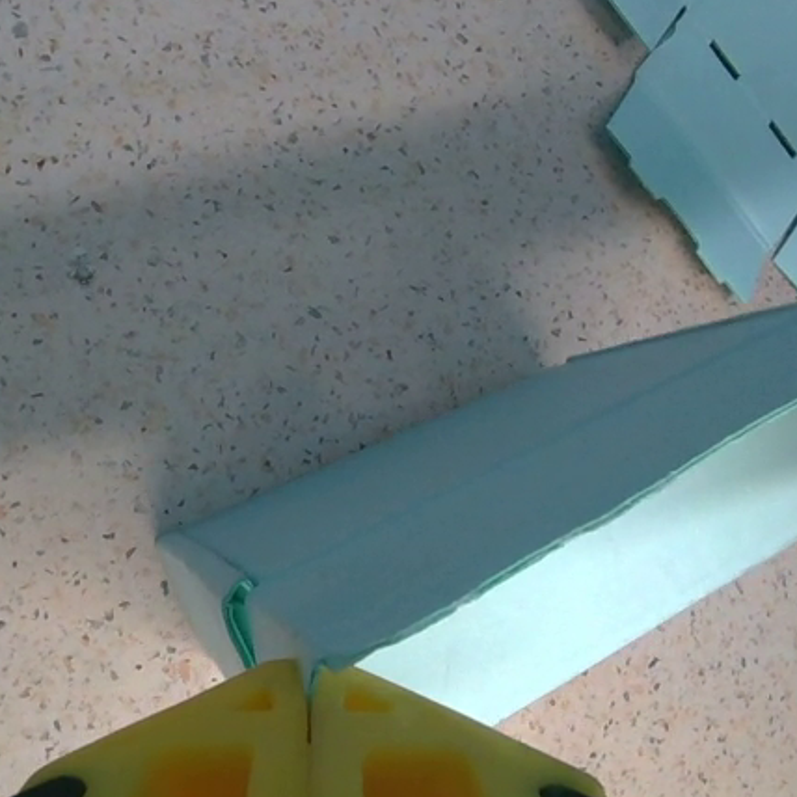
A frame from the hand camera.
The remaining forward travel before the fingers are even with the paper box at 570,516 is 29 mm.
Before approaching the paper box at 570,516, the arm must first move 40 mm to the right and 10 mm up.
